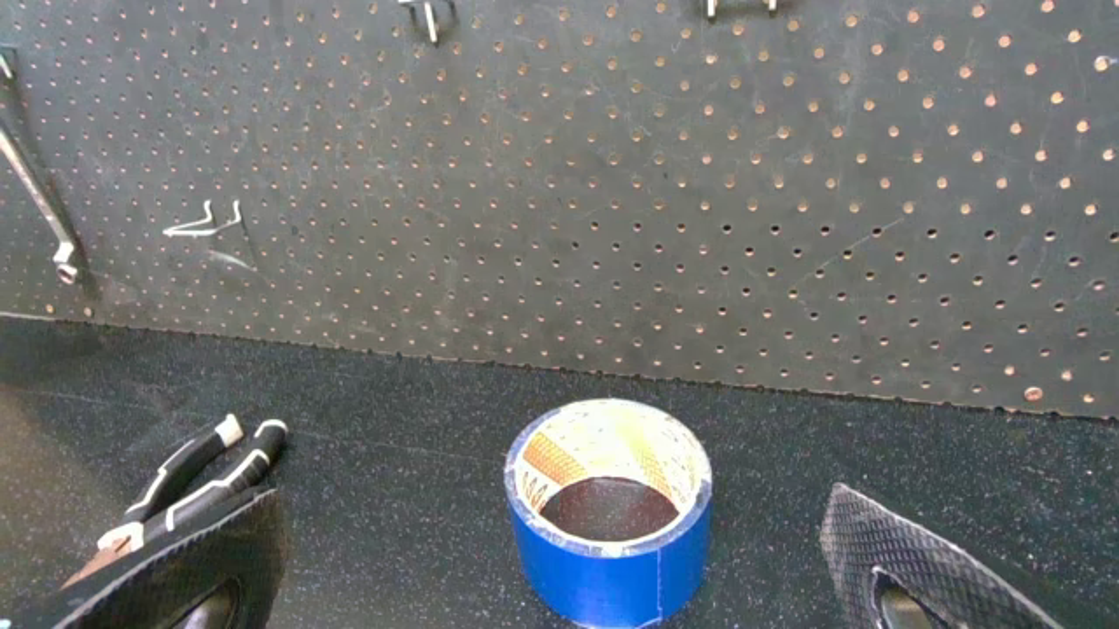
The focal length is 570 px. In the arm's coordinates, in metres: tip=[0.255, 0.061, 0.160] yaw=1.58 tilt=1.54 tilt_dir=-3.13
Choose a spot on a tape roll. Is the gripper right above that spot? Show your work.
Tape roll: at (609, 512)
Spot straight below the gripper: below the picture
Offset right in the picture ~ 0.010 m
Offset up in the picture ~ 0.132 m
Picture right, in the arm's axes = (cos(yaw), sin(yaw)) = (cos(1.58), sin(1.58)) = (-0.009, 1.000)
Picture up, in the arm's axes = (-sin(yaw), cos(yaw)) = (-1.000, -0.009)
Move = offset right * picture right + offset up * picture up = 0.010 * (-0.009, 1.000) + 0.132 * (-1.000, -0.009) = (-0.132, 0.009) m
Target = tip + move = (0.255, 0.061) + (-0.132, 0.009) = (0.123, 0.070) m
Distance to move = sqrt((-0.132)**2 + 0.009**2) = 0.132 m
Lined up (within 0.02 m)? 0.132 >= 0.02, so no
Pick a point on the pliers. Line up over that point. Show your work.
Pliers: at (177, 469)
Spot straight below the gripper: below the picture
Offset right in the picture ~ -0.237 m
Offset up in the picture ~ 0.165 m
Picture right, in the arm's axes = (cos(yaw), sin(yaw)) = (cos(1.58), sin(1.58)) = (-0.009, 1.000)
Picture up, in the arm's axes = (-sin(yaw), cos(yaw)) = (-1.000, -0.009)
Move = offset right * picture right + offset up * picture up = -0.237 * (-0.009, 1.000) + 0.165 * (-1.000, -0.009) = (-0.163, -0.238) m
Target = tip + move = (0.255, 0.061) + (-0.163, -0.238) = (0.092, -0.177) m
Distance to move = sqrt((-0.163)**2 + (-0.238)**2) = 0.288 m
Lined up already (within 0.02 m)? 0.288 >= 0.02, so no
